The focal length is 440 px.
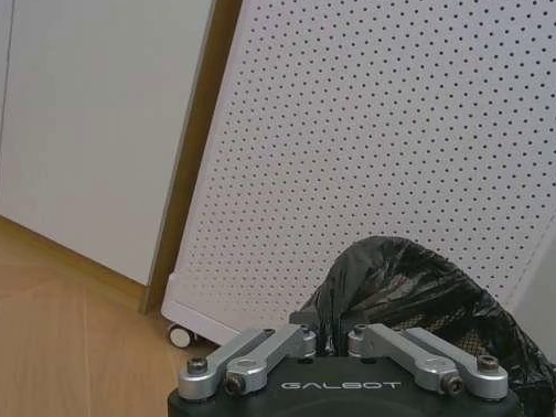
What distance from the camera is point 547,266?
106.2 cm

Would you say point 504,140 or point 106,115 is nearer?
point 504,140

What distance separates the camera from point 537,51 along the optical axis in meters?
0.54

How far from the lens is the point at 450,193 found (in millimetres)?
611

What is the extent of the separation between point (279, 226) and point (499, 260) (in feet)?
1.10

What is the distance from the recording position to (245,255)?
0.75m

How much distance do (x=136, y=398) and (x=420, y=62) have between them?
0.67 meters

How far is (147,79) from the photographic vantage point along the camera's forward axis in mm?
780

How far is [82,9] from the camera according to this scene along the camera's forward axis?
2.621ft

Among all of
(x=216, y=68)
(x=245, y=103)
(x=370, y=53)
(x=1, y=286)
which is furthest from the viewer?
(x=1, y=286)

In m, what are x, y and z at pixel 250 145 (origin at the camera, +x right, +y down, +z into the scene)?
(-0.042, -0.101, 0.705)

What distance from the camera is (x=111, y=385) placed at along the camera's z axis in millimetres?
714

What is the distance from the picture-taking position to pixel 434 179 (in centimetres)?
61.6

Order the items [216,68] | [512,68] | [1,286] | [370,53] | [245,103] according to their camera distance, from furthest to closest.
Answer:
[1,286], [216,68], [245,103], [370,53], [512,68]

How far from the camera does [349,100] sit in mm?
638

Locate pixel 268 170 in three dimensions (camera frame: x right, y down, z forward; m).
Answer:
(-0.014, -0.060, 0.702)

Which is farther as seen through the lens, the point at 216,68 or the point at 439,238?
the point at 216,68

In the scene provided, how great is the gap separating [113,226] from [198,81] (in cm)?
33.5

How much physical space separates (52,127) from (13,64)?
141 mm

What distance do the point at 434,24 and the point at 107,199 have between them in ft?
2.13

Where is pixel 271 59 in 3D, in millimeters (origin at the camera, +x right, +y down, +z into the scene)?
(-8, -226, 667)

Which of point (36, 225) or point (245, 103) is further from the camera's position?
point (36, 225)

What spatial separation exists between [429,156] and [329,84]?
0.18 meters
